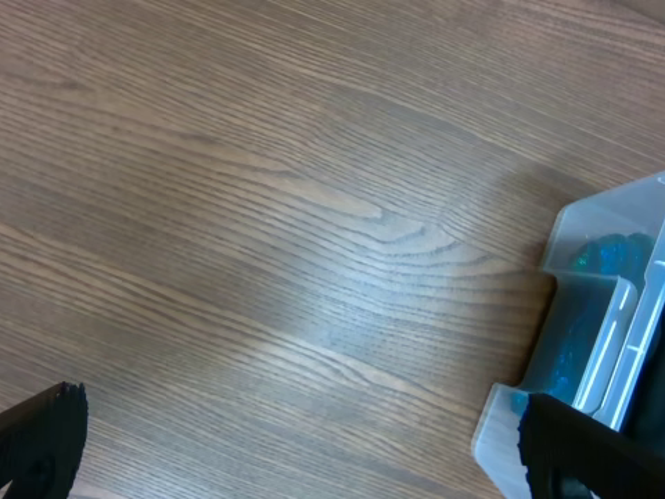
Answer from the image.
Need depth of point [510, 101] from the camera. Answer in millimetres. Roughly 397 millimetres.
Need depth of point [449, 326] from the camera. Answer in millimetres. Roughly 381 millimetres.
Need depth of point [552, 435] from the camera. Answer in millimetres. Roughly 86 millimetres.
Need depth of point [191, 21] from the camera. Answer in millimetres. Roughly 356 millimetres.
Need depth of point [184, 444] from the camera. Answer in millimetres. Roughly 342 millimetres.
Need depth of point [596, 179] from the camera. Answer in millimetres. Roughly 408 millimetres.
